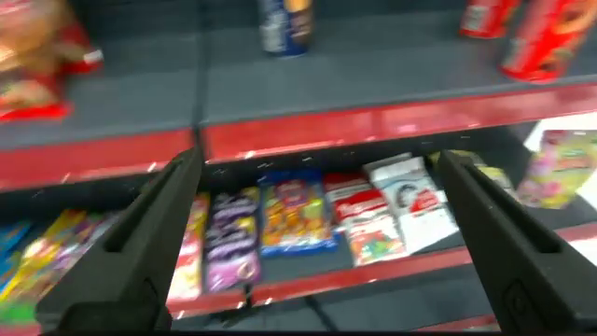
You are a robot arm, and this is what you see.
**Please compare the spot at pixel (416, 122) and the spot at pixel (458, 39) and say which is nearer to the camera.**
the spot at pixel (416, 122)

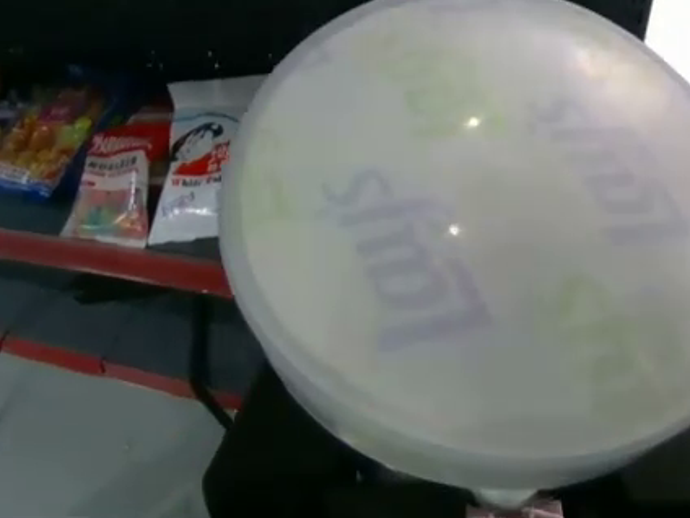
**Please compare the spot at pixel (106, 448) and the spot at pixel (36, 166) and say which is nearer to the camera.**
the spot at pixel (36, 166)

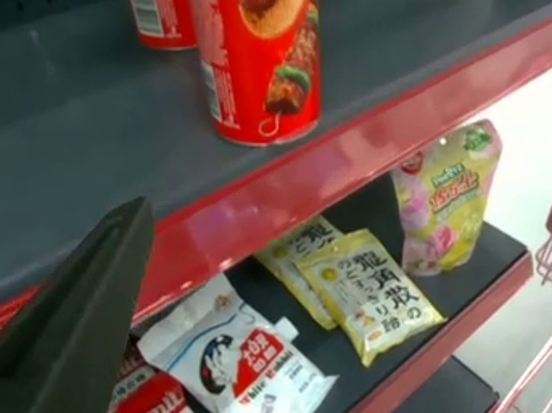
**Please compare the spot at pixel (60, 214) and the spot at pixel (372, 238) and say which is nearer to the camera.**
the spot at pixel (60, 214)

